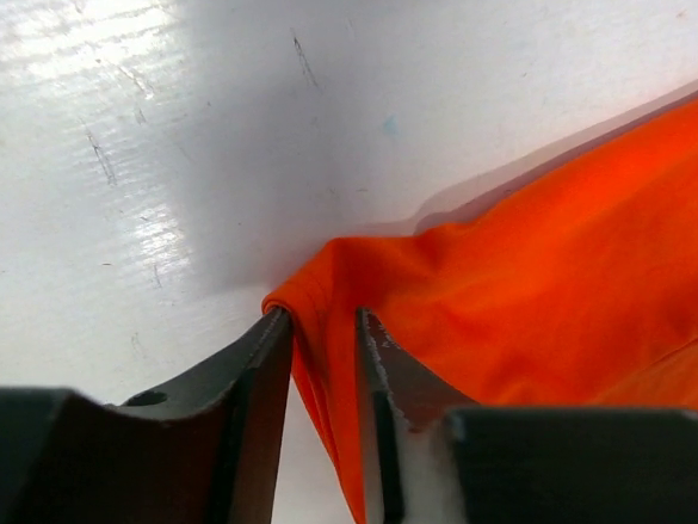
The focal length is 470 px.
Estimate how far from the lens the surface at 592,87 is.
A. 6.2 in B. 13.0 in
A
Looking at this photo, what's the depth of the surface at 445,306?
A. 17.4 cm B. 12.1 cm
A
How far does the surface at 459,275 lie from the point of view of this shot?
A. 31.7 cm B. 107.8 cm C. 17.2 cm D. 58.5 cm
C
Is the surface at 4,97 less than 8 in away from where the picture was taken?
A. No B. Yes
B
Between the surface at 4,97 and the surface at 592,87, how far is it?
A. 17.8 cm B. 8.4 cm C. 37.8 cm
A
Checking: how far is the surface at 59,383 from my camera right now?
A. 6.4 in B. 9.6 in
A
